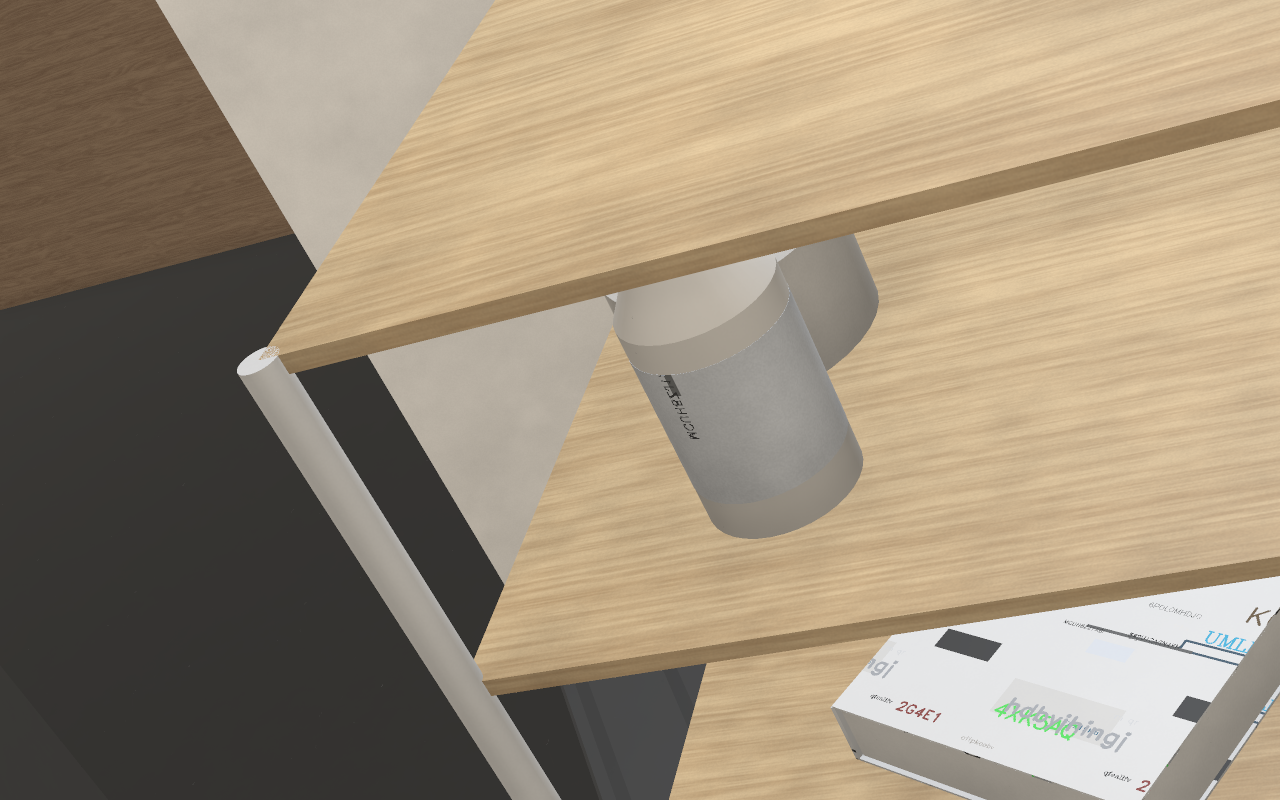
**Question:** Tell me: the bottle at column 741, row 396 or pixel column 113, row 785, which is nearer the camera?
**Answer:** The bottle at column 741, row 396.

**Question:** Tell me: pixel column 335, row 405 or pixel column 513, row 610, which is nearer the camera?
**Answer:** Pixel column 513, row 610.

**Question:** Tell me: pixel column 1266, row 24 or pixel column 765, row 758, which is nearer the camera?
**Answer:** Pixel column 1266, row 24.

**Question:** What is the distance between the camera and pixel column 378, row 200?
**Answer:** 0.595m.

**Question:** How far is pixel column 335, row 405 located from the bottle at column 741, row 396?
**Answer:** 2.771m.

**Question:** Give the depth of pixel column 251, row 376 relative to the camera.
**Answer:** 0.527m.

